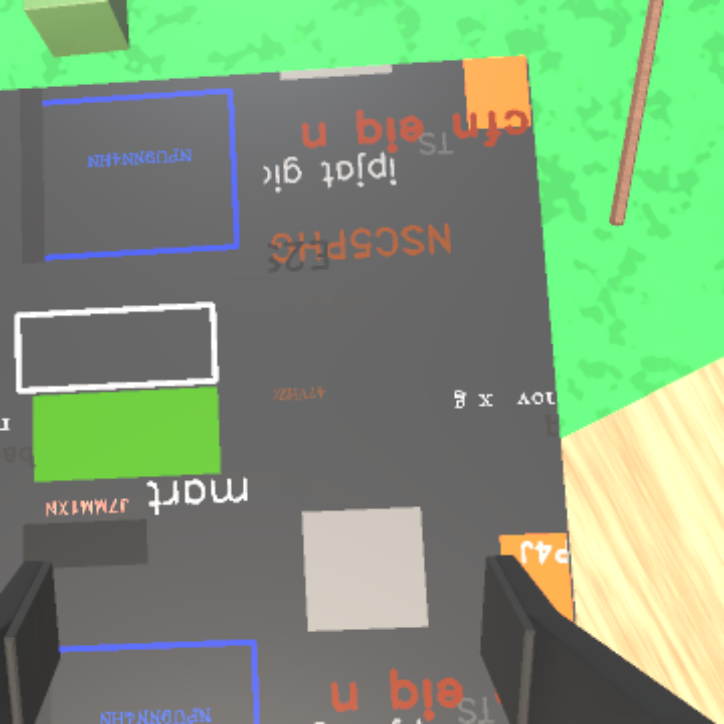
The driver bit - right of the hand or not?
Answer: yep
What's the sideways correction so the jaws line up with the spot at pixel [131, 101] (centimeters)? Roughly is fine. Don't use digits.
Answer: four centimetres to the left
What planar move lines the claw up with the book, no forward motion (centimeters)? Roughly is fine. Don't use digits.
Answer: zero centimetres to the right, then three centimetres up
in the cam frame, jaws up or down toward the driver bit
Answer: up
